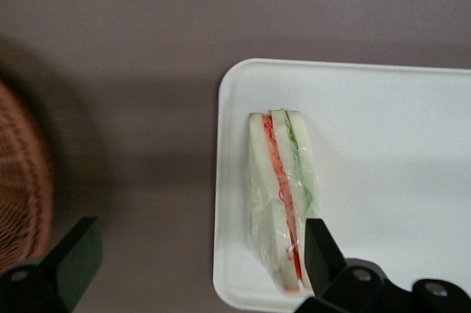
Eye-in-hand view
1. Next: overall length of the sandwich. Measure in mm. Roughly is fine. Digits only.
151
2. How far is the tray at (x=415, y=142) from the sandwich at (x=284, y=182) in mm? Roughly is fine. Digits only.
137
